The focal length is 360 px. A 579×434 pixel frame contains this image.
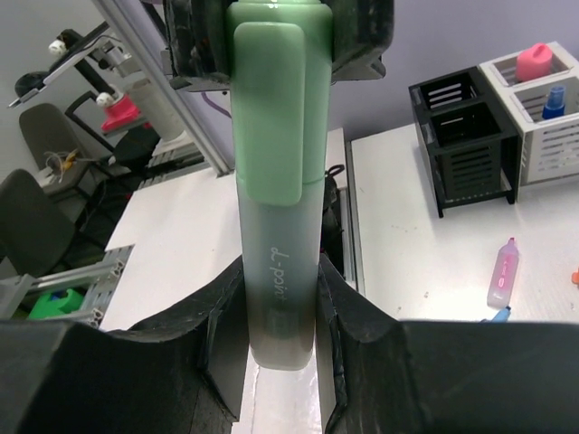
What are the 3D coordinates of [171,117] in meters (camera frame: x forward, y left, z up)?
(1.081, 0.385, 0.295)

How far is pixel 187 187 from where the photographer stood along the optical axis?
89.5 cm

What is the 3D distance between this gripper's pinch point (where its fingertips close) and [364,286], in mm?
400

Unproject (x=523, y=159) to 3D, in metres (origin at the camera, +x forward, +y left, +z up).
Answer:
(0.473, -0.304, 0.074)

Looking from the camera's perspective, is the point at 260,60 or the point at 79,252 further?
the point at 79,252

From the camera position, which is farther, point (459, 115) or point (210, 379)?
point (459, 115)

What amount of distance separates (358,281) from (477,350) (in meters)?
0.514

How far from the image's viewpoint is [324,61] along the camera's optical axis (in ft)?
0.248

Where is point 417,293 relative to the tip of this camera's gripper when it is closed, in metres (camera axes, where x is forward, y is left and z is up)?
(0.337, -0.171, -0.089)

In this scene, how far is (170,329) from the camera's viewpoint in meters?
0.070

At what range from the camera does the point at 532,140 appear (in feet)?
1.458

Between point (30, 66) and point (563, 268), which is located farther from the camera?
point (30, 66)

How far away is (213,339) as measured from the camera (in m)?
0.074

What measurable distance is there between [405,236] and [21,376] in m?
0.559

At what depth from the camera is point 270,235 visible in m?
0.098

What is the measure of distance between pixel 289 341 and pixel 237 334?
0.025 metres

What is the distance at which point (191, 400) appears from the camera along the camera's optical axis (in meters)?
0.064

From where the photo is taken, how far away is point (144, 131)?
66.10 inches

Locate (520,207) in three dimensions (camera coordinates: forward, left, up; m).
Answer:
(0.512, -0.325, 0.010)

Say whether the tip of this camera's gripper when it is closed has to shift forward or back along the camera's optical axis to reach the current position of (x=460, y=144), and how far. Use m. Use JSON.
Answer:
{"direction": "forward", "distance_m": 0.308}

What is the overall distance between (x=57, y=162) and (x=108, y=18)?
7.275 feet

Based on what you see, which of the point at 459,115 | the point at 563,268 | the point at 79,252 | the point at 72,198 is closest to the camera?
the point at 563,268

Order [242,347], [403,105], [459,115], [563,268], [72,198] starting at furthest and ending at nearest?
[72,198], [403,105], [459,115], [563,268], [242,347]

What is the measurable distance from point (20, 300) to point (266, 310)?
93.3cm

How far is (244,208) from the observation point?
9.6 centimetres

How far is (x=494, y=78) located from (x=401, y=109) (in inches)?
9.83

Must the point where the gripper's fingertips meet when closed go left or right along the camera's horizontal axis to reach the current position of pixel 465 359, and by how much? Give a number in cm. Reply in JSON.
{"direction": "right", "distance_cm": 2.1}
